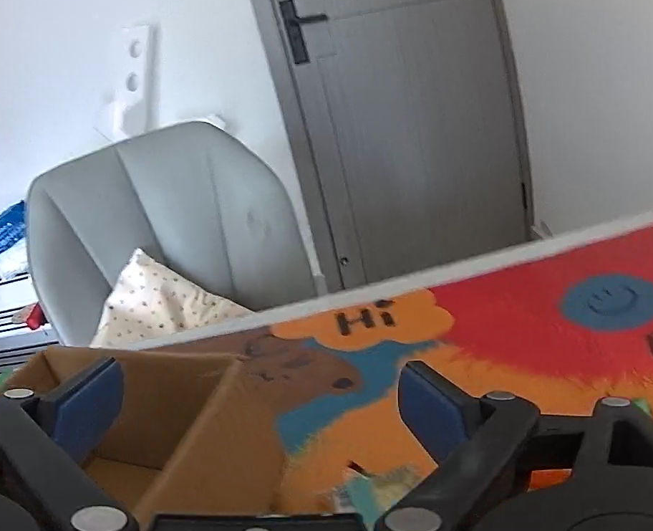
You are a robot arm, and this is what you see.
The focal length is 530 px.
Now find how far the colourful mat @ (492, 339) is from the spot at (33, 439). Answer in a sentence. A straight line from the spot at (33, 439) to the colourful mat @ (492, 339) would be 37.5 cm long.
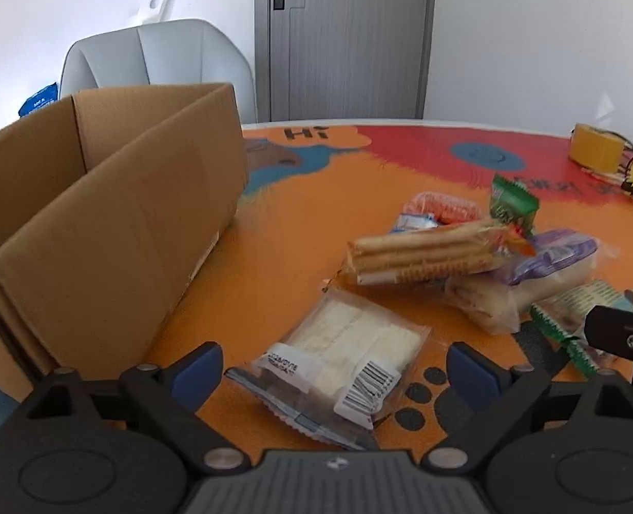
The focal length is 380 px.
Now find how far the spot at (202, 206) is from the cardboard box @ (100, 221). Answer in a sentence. A straight line from the cardboard box @ (100, 221) to the spot at (202, 206) would be 8.1 cm long.
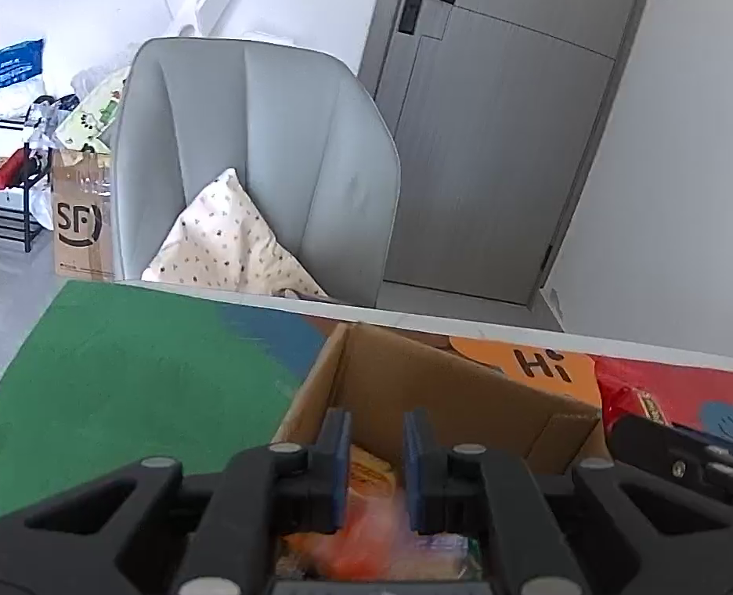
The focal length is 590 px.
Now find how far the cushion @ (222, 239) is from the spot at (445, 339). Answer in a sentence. A straight line from the spot at (445, 339) to the cushion @ (222, 239) would be 39.2 cm long.
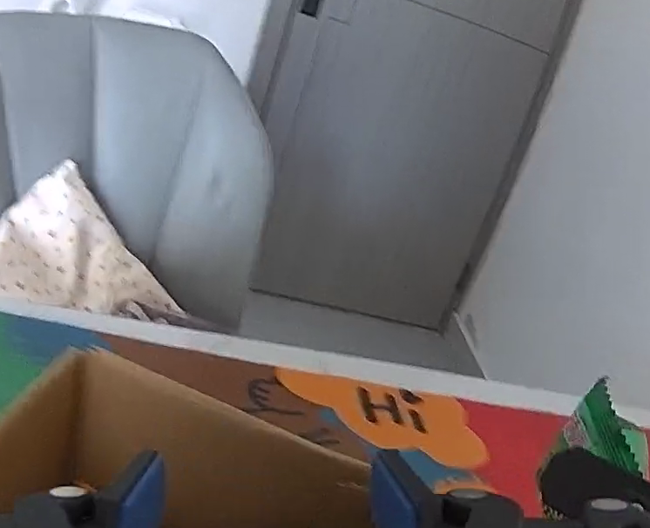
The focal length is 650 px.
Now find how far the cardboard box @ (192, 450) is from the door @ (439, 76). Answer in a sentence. A straight line from the door @ (439, 76) to the cardboard box @ (192, 450) would be 170.7 cm long.
